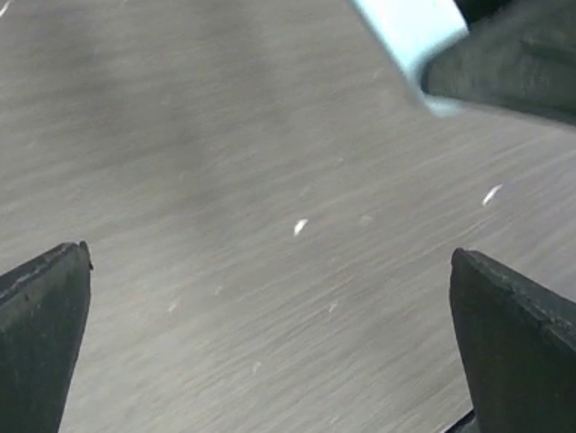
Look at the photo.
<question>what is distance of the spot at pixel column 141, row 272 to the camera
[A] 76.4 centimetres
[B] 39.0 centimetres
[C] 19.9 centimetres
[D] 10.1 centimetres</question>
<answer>B</answer>
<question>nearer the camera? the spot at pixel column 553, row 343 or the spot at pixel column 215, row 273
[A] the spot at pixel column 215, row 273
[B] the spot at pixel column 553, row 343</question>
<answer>B</answer>
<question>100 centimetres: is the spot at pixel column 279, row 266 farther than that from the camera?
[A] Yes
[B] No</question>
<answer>B</answer>
